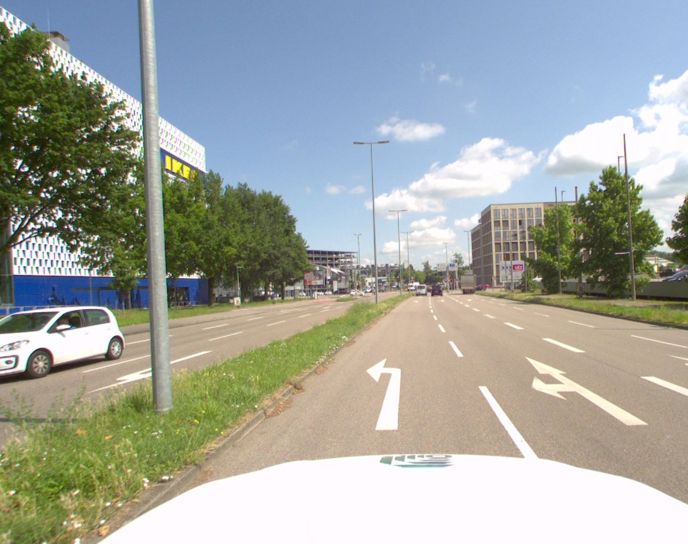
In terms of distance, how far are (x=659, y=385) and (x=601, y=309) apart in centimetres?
1793

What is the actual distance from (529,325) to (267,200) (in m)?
65.6

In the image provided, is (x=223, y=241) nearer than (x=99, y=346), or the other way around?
(x=99, y=346)

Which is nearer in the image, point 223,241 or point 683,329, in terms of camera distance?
point 683,329

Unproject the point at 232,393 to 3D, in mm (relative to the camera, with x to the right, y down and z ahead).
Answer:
(-1318, 1475, 5626)

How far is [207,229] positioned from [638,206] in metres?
38.0

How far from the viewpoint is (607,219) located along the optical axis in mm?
30821

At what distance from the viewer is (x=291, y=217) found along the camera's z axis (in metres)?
82.6

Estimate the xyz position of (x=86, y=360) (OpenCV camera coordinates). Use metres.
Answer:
(-6.13, 2.15, 11.79)

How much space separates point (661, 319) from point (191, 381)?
56.7ft

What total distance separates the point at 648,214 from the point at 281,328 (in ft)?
92.6

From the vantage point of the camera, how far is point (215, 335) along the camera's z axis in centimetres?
1955

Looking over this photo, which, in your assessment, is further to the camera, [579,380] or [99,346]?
[99,346]

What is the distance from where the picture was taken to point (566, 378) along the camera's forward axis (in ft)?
22.6

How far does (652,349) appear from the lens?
383 inches

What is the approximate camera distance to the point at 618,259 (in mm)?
31681

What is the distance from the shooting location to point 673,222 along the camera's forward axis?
20863 millimetres

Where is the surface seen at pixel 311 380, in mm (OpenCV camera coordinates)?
(-512, 1858, 7792)

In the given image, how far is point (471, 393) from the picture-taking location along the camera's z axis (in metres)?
6.33

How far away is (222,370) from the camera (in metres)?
7.99

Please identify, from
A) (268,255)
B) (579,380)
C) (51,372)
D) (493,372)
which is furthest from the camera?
(268,255)

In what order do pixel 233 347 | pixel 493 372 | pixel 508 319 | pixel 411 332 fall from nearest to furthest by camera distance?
pixel 493 372
pixel 233 347
pixel 411 332
pixel 508 319

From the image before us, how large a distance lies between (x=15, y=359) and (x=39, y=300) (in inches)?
1762
